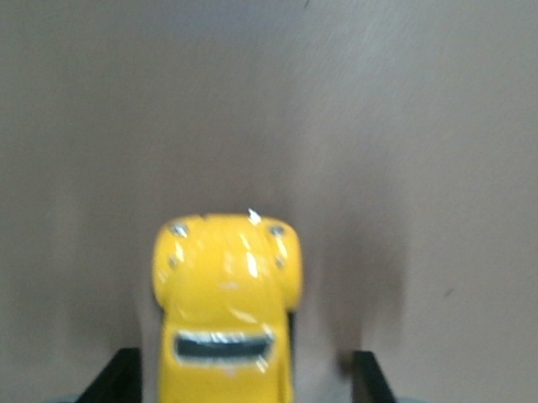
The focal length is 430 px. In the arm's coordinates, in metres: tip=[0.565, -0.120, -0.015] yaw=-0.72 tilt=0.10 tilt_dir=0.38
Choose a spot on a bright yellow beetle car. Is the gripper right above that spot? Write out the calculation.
Bright yellow beetle car: at (226, 340)
Where the gripper would land: (249, 365)
Error right in the picture ~ -0.005 m
Error up in the picture ~ 0.026 m
Picture right, in the arm's axes = (cos(yaw), sin(yaw)) = (cos(-0.72), sin(-0.72)) = (0.752, -0.659)
Picture up, in the arm's axes = (-sin(yaw), cos(yaw)) = (0.659, 0.752)
Move = error right * picture right + error up * picture up = -0.005 * (0.752, -0.659) + 0.026 * (0.659, 0.752) = (0.013, 0.023) m
New position = tip + move = (0.565, -0.120) + (0.013, 0.023) = (0.578, -0.097) m
Length of the move = sqrt(0.013**2 + 0.023**2) = 0.026 m
Lined up (within 0.02 m)? 0.026 >= 0.02, so no
